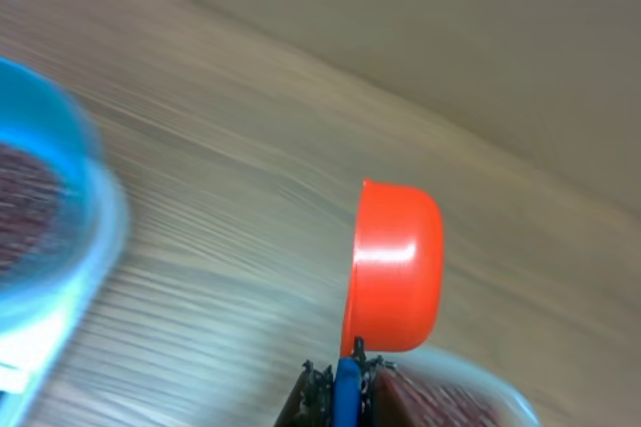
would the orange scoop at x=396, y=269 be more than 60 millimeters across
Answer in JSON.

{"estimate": false}

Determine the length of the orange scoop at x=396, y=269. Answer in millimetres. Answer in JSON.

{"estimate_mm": 53}

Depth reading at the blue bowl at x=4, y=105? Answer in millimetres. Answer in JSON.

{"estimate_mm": 290}

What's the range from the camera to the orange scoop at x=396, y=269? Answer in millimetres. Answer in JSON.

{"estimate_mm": 125}

